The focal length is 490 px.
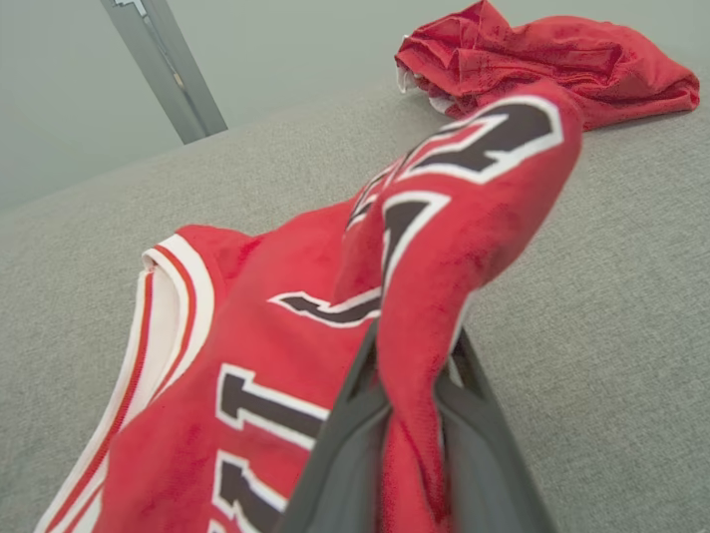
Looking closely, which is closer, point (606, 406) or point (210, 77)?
point (606, 406)

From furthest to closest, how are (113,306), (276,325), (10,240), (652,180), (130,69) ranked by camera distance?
(130,69)
(10,240)
(113,306)
(652,180)
(276,325)

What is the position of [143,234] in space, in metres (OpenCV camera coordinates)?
(-0.143, -0.022, 0.351)

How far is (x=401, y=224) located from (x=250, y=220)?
0.246 meters

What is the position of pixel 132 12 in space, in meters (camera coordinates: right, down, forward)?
(-0.302, -0.347, 0.707)

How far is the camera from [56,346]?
28.2 centimetres

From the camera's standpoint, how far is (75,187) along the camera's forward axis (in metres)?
0.503

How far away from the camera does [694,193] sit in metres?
0.239

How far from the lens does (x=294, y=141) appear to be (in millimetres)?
405

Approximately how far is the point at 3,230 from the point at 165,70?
15.77 inches

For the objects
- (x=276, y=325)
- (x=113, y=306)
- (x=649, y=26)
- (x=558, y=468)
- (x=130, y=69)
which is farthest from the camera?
(x=649, y=26)

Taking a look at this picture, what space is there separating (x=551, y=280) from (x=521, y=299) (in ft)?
0.060

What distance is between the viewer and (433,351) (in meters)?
0.078

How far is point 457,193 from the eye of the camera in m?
0.086

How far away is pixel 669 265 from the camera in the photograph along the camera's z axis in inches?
8.33

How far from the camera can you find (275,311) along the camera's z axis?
0.124 metres

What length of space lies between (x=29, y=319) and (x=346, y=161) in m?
0.223

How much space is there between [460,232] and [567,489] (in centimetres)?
12.5

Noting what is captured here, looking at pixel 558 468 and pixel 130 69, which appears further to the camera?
pixel 130 69

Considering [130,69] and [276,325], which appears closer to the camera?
[276,325]

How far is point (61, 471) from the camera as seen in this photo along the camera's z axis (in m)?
0.220

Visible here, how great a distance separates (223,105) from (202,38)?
9.9 cm

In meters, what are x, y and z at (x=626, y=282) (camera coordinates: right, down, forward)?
(0.123, 0.007, 0.211)
